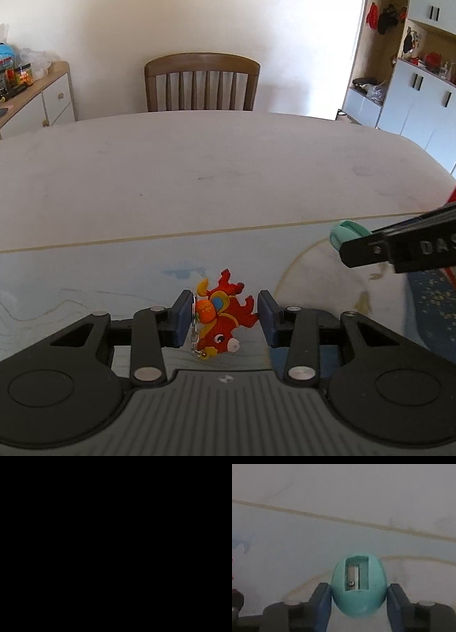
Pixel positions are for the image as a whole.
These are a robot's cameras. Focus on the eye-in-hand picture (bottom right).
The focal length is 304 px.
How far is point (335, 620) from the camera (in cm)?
20.2
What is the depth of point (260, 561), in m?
0.23
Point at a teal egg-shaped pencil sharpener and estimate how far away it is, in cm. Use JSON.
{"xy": [359, 588], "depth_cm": 13.9}
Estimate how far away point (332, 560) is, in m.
0.23
